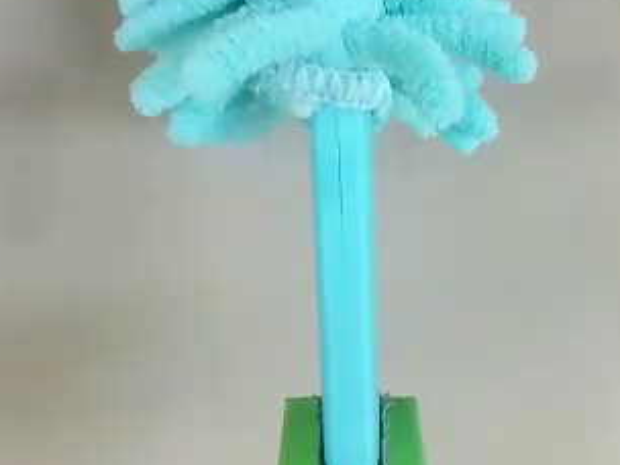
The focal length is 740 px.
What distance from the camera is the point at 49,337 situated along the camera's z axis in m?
0.240

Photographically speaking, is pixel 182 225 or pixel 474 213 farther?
pixel 474 213

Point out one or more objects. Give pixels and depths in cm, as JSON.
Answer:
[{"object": "handle", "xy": [347, 288], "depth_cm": 11.5}]

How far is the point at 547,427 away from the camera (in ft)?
1.116

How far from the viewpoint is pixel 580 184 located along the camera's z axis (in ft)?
1.079

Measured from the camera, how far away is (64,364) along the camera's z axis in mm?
243

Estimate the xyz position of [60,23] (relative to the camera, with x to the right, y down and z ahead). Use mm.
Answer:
(-82, -69, 228)

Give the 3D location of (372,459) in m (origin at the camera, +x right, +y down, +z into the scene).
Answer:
(0.010, 0.038, 0.120)

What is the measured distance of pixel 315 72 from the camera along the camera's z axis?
0.106m

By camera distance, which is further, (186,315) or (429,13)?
(186,315)

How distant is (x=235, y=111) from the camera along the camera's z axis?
0.114m

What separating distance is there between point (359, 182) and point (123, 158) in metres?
0.149

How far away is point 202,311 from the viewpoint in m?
0.262

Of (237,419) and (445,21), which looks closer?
(445,21)

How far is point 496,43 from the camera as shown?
112 mm

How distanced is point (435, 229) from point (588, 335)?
0.361ft

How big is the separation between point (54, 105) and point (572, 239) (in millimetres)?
233
